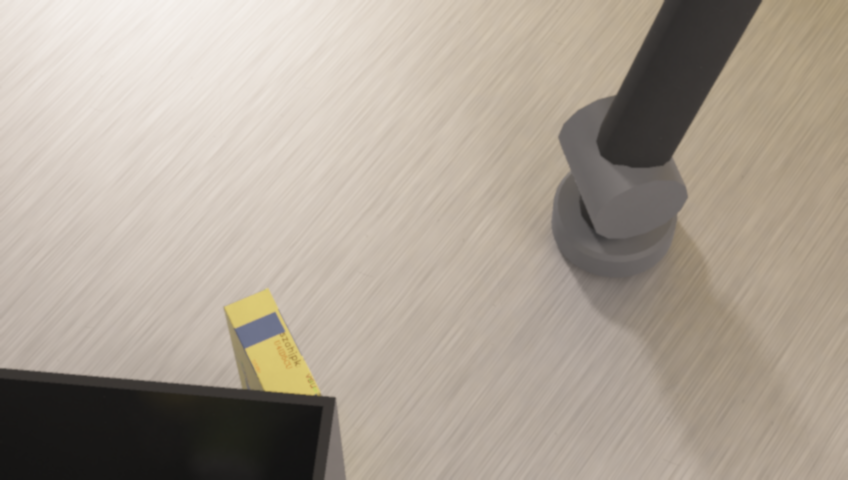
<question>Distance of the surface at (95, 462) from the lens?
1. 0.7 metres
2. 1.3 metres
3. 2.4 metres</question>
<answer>2</answer>
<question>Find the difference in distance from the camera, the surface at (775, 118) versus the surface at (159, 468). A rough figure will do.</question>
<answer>0.3 metres</answer>
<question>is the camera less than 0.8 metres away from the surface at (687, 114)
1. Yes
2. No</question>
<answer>2</answer>
